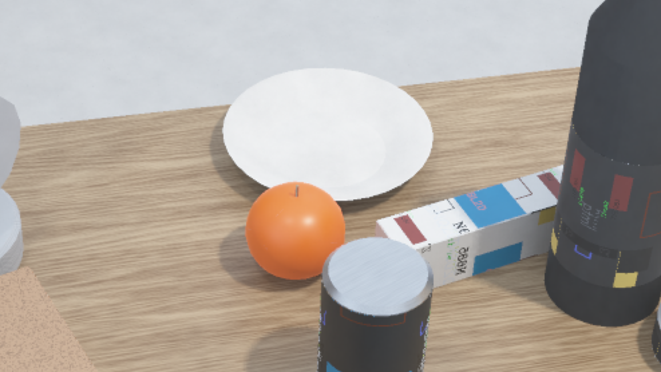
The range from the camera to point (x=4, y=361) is 1.131 meters.
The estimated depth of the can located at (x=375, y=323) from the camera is 1.113 meters.
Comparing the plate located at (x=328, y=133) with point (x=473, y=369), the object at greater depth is the plate located at (x=328, y=133).
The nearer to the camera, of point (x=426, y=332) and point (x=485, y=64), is point (x=426, y=332).
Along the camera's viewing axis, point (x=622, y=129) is 1.141 meters out.
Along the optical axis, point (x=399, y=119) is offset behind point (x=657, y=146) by 0.264 meters.
